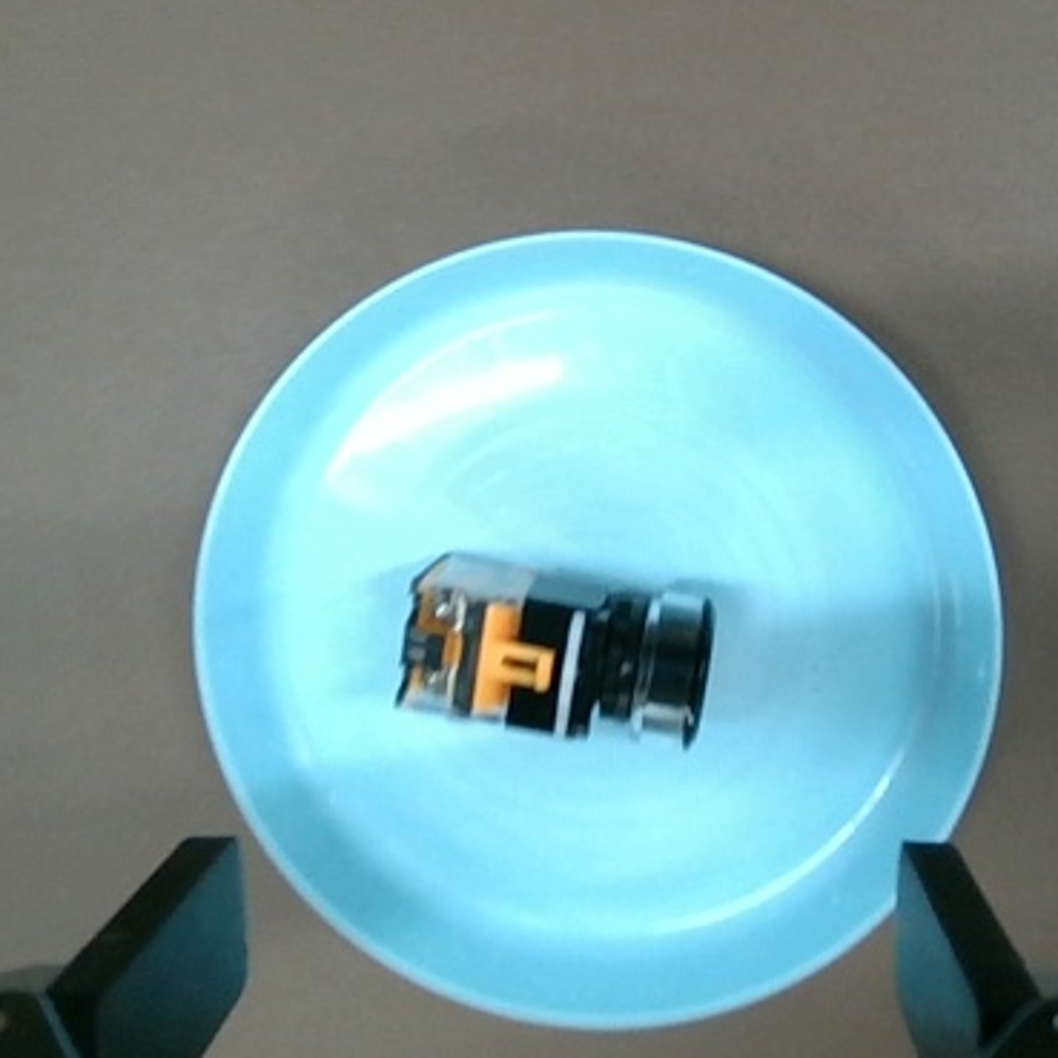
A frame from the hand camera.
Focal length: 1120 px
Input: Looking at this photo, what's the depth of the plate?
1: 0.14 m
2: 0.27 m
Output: 2
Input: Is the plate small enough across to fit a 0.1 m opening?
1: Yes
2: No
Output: 2
